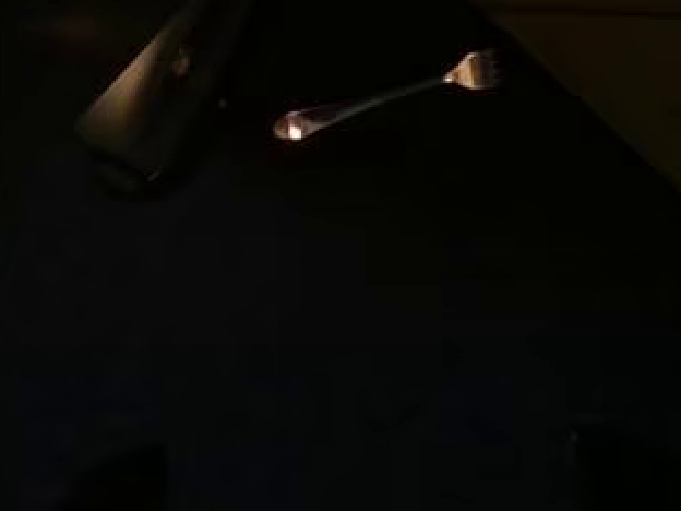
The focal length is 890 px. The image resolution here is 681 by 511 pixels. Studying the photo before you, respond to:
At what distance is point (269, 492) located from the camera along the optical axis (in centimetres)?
65.8

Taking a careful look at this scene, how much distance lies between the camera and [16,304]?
60.1cm

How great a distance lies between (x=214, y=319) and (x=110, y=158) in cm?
13.1

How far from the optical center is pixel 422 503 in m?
0.67

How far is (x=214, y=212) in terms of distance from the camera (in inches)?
23.42

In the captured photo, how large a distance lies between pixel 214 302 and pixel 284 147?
0.386 feet

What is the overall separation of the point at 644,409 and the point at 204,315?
1.094ft

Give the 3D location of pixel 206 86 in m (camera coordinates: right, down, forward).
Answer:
(-0.086, -0.106, 0.569)

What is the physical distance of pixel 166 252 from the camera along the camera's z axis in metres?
0.60

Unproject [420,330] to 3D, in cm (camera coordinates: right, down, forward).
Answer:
(5.6, 5.4, 63.1)

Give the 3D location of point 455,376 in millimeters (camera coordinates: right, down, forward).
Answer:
(83, 88, 644)

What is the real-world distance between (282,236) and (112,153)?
0.12 meters

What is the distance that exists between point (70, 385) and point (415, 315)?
0.823ft

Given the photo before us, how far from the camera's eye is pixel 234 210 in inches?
23.44

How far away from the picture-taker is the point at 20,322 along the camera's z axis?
604mm

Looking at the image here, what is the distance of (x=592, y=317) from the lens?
64.0 cm

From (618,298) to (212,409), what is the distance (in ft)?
0.99

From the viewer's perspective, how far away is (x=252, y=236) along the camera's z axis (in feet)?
1.98
